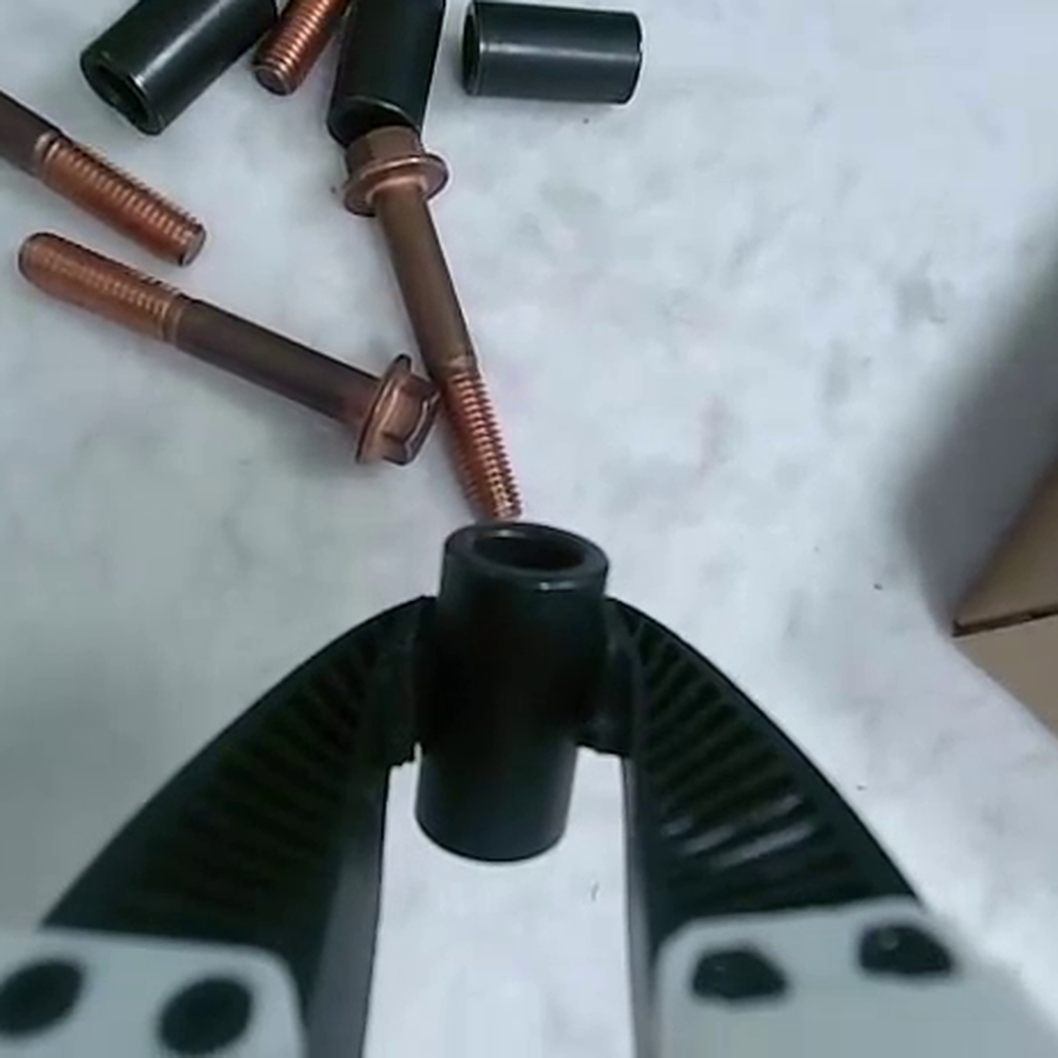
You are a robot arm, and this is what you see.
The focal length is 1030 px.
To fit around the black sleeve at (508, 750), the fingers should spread 2.1cm.
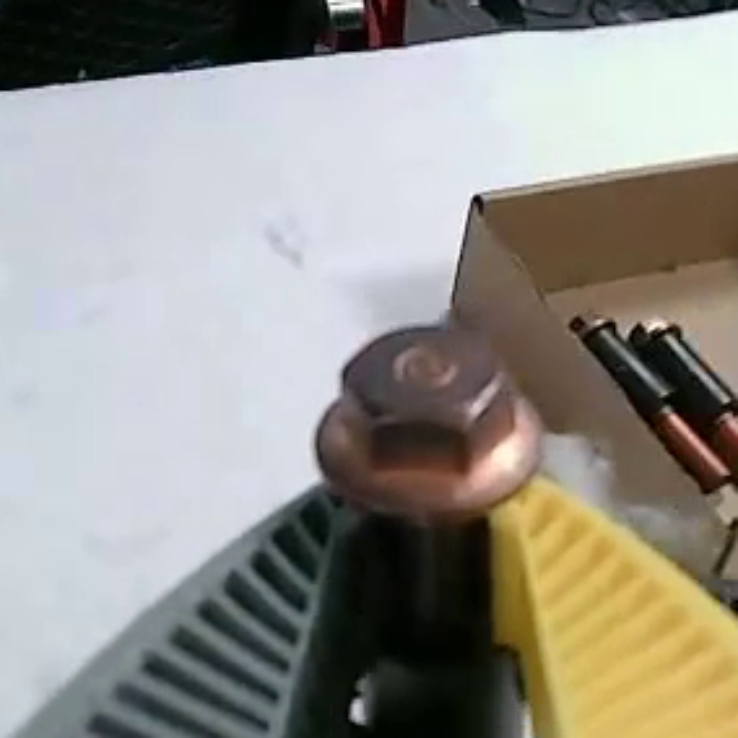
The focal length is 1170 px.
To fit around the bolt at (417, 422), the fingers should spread 2.0cm.
